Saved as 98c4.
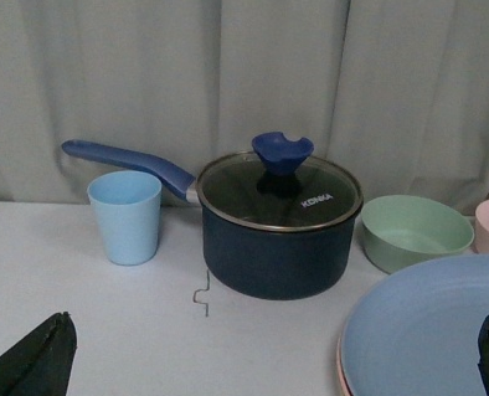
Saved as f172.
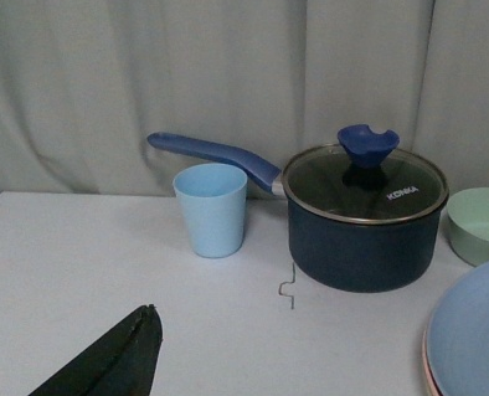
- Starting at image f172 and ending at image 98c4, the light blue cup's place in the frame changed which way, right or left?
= left
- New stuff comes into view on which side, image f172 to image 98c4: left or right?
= right
